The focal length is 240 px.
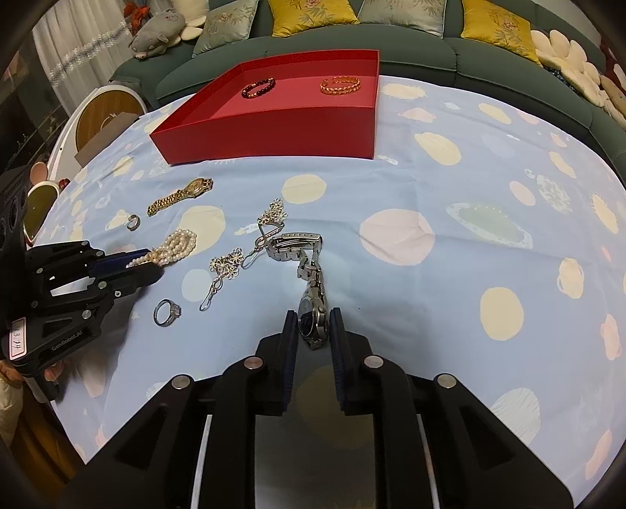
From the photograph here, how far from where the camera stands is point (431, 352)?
10.6 centimetres

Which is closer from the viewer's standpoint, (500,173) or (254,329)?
(254,329)

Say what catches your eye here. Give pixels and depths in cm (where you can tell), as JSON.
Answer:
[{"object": "pearl necklace", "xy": [176, 246]}, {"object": "red box", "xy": [274, 133], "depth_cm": 18.1}, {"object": "silver watch", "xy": [311, 313], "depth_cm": 11.8}, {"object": "gold bangle", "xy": [339, 85]}, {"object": "silver ring", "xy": [166, 312]}, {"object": "silver flower chain", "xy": [243, 251]}]

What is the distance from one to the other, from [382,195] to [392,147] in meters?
0.062

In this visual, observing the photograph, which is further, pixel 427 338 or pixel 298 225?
pixel 298 225

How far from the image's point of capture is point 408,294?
0.124 meters

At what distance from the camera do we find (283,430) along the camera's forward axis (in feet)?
0.318

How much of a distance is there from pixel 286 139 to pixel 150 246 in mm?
151

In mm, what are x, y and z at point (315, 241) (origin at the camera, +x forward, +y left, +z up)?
(145, -1, 7)

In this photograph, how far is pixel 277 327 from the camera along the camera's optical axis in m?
0.127

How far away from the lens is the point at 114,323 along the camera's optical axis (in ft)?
0.469

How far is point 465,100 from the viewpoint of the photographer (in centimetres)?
23.3

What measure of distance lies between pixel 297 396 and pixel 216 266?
9.8cm

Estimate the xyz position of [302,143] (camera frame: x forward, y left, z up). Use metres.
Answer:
(0.186, 0.009, 0.092)

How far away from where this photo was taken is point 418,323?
11.5 centimetres

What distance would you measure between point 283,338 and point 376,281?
6.6 centimetres

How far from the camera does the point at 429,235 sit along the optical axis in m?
0.141

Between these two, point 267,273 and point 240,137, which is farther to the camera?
point 240,137
